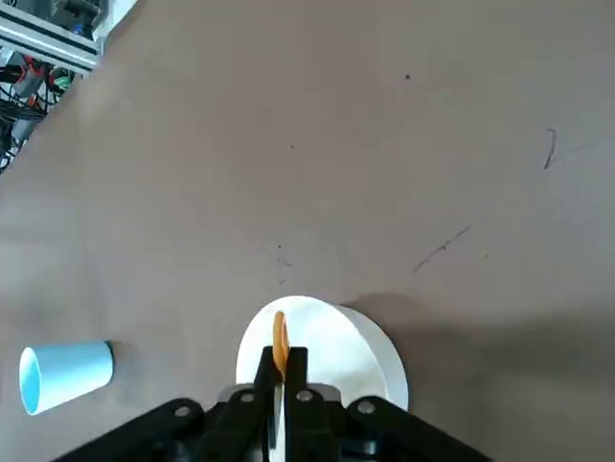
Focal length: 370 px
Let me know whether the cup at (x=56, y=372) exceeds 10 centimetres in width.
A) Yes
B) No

B

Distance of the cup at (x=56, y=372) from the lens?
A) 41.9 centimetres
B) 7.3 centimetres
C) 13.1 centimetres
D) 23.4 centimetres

A

